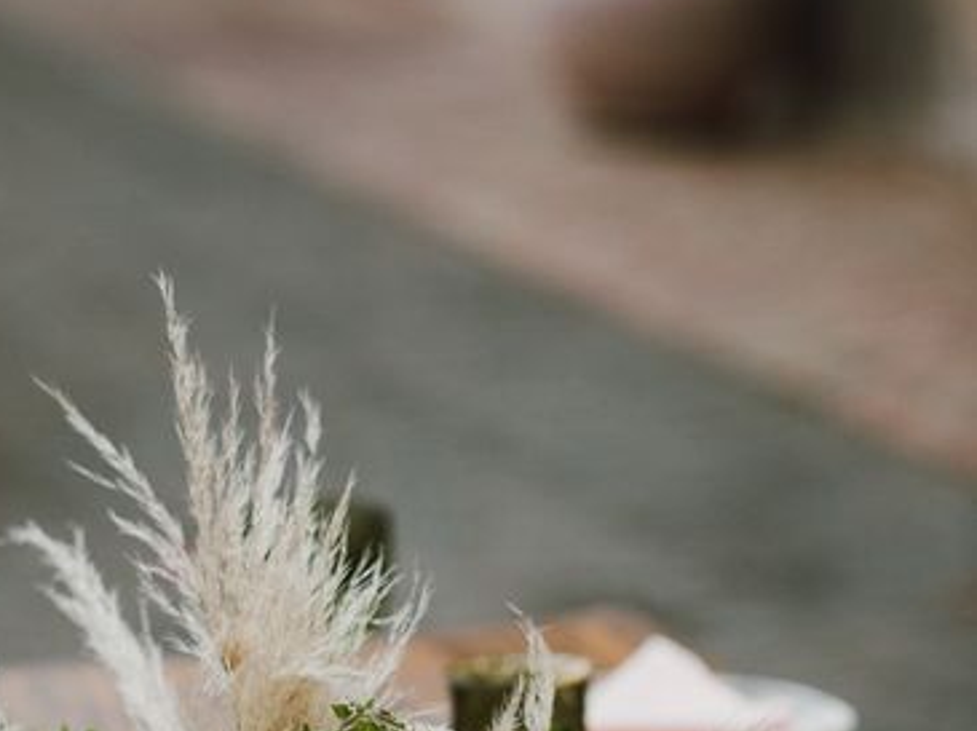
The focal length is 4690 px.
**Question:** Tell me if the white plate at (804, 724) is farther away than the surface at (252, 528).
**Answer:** yes

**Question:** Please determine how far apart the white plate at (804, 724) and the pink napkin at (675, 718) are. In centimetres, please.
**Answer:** About 7.9 cm, straight-line.

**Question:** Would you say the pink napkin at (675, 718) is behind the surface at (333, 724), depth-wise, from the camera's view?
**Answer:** yes

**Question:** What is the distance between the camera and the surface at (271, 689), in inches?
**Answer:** The surface at (271, 689) sits about 68.1 in away.

